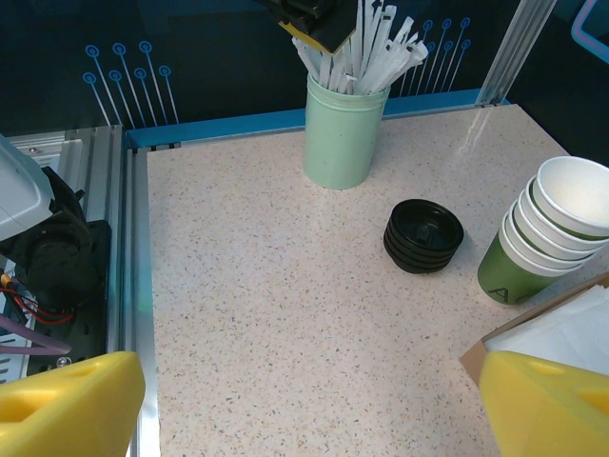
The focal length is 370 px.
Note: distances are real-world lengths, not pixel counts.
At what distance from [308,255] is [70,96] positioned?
44.8 cm

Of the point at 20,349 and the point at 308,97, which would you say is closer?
the point at 20,349

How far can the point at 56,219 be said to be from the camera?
1.070ft

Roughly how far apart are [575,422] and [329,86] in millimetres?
462

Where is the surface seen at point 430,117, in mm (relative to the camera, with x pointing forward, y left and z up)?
(689, -232, 213)

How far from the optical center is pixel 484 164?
0.62 metres

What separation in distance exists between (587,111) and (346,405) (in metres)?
0.61

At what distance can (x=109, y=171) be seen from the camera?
557 mm

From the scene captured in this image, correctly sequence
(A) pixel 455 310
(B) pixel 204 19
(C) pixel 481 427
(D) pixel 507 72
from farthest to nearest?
(D) pixel 507 72
(B) pixel 204 19
(A) pixel 455 310
(C) pixel 481 427

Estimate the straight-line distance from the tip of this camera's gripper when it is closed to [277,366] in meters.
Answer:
0.32

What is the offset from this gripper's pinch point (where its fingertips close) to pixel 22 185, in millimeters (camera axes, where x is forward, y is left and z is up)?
(199, 226, 72)

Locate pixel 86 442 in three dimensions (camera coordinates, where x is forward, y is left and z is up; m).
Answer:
(0.072, 0.043, -0.041)

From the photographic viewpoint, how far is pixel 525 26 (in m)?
0.67

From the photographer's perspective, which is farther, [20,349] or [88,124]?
[88,124]

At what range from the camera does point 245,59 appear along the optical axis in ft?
1.98

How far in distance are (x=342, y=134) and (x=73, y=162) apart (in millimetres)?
411

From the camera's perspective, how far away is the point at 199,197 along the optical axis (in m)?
0.54

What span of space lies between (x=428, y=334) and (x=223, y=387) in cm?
23.4

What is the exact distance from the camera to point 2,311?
0.41 metres

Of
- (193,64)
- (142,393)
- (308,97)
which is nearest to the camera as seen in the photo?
(142,393)

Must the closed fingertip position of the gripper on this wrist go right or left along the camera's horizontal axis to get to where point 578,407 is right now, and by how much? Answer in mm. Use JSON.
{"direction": "right", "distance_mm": 45}

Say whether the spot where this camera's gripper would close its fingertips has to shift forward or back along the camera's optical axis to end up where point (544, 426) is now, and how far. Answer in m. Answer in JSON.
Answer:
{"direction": "back", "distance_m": 0.023}

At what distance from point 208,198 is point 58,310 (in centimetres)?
23.1

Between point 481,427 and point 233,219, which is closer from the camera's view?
point 481,427

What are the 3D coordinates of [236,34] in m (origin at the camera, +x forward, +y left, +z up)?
(0.568, 0.107, 0.303)

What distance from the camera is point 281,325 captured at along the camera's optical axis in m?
0.42

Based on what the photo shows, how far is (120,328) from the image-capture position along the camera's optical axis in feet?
1.35
